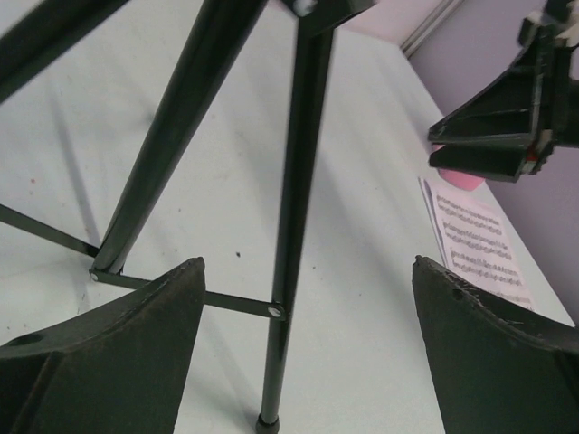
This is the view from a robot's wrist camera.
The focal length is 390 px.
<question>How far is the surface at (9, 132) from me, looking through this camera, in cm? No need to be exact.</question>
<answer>33 cm.</answer>
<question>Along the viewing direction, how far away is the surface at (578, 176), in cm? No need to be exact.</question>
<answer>70 cm.</answer>
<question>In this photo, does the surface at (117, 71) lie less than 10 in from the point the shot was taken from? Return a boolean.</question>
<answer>False</answer>
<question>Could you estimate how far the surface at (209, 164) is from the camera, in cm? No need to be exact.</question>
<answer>42 cm.</answer>
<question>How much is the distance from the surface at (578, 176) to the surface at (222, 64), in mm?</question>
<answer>796 mm.</answer>
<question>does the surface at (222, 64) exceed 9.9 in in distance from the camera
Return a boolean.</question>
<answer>False</answer>
